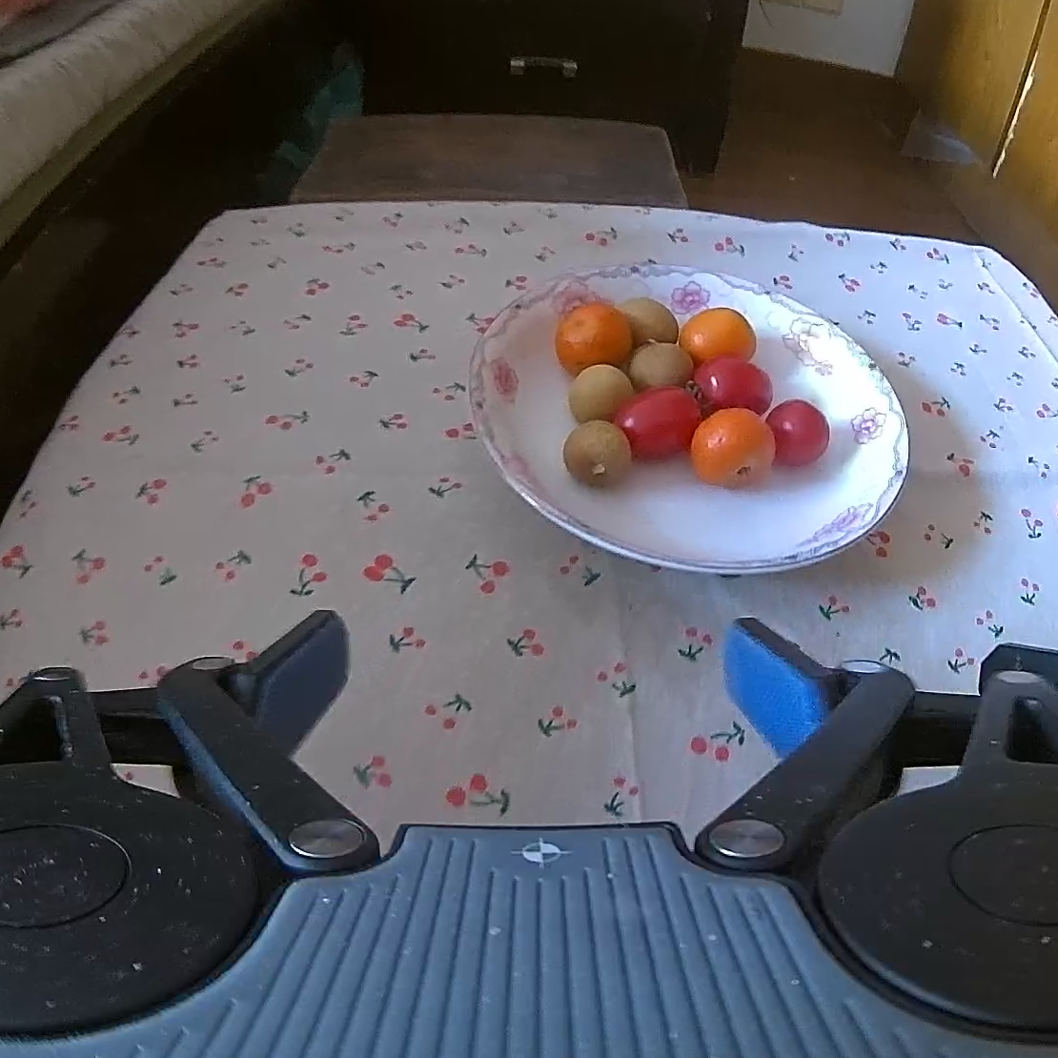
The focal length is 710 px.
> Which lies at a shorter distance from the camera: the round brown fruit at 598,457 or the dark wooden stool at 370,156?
The round brown fruit is closer to the camera.
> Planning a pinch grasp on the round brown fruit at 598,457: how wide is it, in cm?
It's about 2.6 cm across.
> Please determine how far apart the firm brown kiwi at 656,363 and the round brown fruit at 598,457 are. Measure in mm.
About 61 mm apart.
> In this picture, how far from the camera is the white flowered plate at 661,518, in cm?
27.0 cm or so.
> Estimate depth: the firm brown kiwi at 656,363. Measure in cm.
The camera is 30.2 cm from the firm brown kiwi at 656,363.
